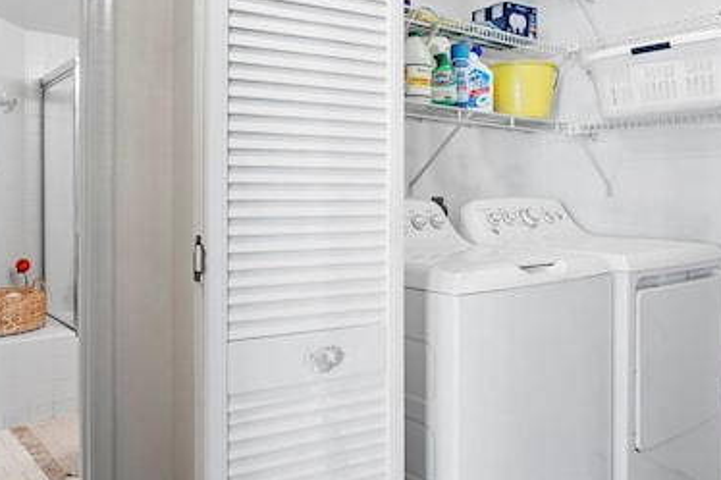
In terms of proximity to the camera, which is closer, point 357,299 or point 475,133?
point 357,299

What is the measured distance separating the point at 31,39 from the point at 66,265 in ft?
5.48

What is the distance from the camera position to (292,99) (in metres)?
1.31

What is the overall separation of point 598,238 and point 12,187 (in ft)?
12.2

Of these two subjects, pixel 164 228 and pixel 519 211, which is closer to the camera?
pixel 164 228

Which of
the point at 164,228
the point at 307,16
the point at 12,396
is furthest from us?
the point at 12,396

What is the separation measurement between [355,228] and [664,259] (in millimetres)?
1282

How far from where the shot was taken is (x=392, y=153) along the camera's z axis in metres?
1.44

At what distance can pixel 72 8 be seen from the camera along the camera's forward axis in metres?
3.74

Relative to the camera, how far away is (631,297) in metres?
1.99

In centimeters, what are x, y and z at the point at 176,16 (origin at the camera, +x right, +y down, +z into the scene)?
(-62, -75, 197)

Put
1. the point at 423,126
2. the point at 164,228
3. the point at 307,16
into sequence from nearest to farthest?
the point at 307,16 → the point at 164,228 → the point at 423,126

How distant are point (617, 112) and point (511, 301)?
1.20 meters

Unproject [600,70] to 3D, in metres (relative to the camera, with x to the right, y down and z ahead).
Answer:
(0.95, -0.68, 2.49)

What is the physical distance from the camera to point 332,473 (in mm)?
1414

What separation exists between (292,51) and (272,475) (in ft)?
3.02

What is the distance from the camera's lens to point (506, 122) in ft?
8.34

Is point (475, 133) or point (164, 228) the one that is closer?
point (164, 228)

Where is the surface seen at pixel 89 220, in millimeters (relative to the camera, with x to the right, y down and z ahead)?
(-856, -61, 1865)

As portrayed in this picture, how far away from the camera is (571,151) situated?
3.02 m

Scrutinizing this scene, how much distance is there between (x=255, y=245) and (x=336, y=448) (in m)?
0.50

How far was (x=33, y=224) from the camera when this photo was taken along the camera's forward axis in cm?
427

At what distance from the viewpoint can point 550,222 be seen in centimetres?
281
